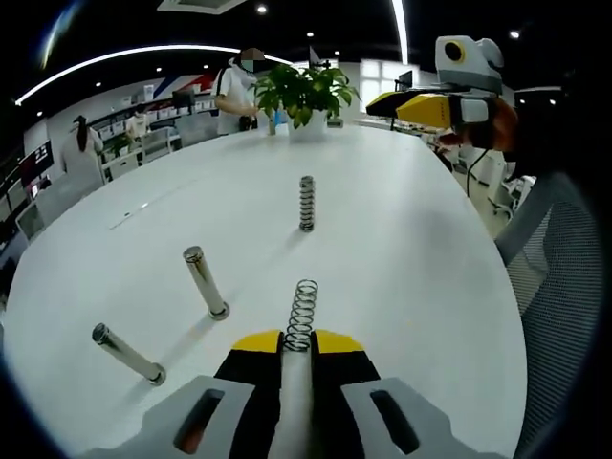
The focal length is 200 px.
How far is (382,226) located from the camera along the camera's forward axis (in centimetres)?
22.6

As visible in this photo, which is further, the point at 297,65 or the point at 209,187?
the point at 297,65

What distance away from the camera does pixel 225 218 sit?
0.24 metres

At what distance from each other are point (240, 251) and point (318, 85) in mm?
654

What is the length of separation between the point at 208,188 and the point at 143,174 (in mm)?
448

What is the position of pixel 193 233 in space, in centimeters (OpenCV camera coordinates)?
(-12.8, -0.5, 21.8)

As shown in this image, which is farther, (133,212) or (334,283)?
(133,212)

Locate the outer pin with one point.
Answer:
[125, 353]

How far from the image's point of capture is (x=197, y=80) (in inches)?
150.09

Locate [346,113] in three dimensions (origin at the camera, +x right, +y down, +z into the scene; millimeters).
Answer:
(1211, -3318, 4556)

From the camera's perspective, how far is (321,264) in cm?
17.7

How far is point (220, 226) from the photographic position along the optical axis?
0.755 feet

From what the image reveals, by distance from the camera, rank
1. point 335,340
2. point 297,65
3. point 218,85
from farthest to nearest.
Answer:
1. point 297,65
2. point 218,85
3. point 335,340

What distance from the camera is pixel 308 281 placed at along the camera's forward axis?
0.16 meters

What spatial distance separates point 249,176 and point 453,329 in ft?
1.29

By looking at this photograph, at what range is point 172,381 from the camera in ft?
0.28

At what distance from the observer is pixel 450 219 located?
24.2 centimetres

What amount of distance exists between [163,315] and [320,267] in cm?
14.1

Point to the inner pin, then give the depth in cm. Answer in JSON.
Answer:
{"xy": [206, 281], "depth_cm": 10.9}

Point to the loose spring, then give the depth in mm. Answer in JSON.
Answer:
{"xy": [303, 304], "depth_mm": 142}
